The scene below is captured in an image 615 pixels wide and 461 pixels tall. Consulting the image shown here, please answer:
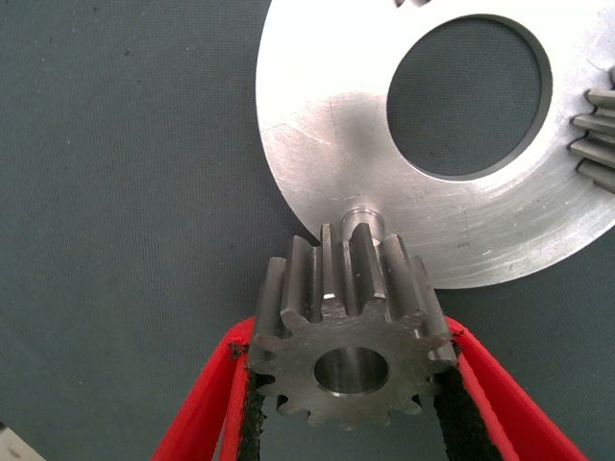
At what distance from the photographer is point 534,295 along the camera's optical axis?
14.9cm

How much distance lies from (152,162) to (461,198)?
0.12m

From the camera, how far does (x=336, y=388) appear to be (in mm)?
80

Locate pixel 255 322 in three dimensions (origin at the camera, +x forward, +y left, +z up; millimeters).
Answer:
(76, 11, -17)

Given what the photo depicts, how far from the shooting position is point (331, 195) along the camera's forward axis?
132mm

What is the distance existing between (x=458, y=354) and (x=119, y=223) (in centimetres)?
13.9

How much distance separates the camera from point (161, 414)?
0.20m

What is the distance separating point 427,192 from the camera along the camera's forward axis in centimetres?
12.9

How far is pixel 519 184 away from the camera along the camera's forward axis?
0.12 meters

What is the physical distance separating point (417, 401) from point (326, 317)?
0.03 m

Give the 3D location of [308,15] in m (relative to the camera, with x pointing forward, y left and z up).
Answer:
(0.110, 0.000, 0.066)

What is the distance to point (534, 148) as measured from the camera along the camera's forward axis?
119 mm

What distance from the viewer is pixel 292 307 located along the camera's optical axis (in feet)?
0.23

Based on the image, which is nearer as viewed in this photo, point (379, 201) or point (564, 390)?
point (379, 201)

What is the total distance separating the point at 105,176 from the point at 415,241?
124mm

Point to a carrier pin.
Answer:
[362, 216]

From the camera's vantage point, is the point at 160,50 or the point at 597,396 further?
the point at 597,396
